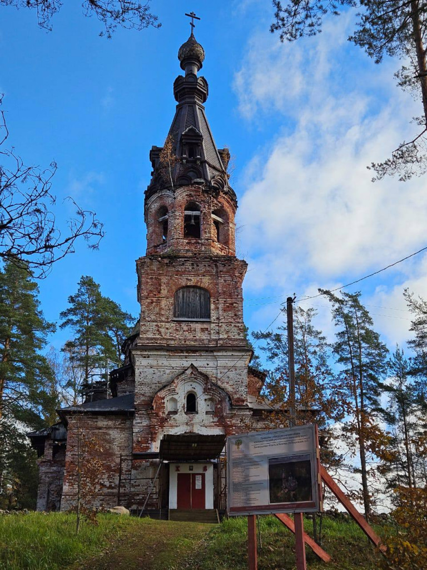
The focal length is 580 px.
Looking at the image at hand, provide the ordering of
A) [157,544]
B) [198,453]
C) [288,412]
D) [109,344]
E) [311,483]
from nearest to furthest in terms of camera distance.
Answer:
1. [311,483]
2. [157,544]
3. [288,412]
4. [198,453]
5. [109,344]

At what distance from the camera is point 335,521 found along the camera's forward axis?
44.5 feet

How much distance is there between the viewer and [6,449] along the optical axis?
26078 millimetres

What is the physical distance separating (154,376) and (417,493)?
1433cm

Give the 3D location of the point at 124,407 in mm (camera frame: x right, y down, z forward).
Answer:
(-3282, 4516, 21375)

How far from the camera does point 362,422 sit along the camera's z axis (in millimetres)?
10789

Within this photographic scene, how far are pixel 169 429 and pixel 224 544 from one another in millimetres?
9699

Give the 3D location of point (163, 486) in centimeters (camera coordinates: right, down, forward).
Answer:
(-169, 683, 1964)

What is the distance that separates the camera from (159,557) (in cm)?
1019

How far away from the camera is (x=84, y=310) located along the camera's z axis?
1425 inches

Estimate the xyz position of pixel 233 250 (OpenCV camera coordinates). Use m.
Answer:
(0.85, -1.47, 24.83)

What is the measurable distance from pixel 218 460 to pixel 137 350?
5.04m

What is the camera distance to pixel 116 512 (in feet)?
50.9

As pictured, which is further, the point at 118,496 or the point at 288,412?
the point at 118,496

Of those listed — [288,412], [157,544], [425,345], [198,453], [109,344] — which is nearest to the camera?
[157,544]

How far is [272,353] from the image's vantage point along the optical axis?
102ft

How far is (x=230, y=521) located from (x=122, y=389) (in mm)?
13508

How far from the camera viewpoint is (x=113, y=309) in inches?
1499

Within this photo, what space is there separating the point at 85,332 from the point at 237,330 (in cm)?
1575

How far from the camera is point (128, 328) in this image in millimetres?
38125

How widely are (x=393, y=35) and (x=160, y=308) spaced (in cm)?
1475

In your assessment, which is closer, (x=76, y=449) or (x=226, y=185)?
(x=76, y=449)

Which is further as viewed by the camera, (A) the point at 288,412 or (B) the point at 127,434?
(B) the point at 127,434
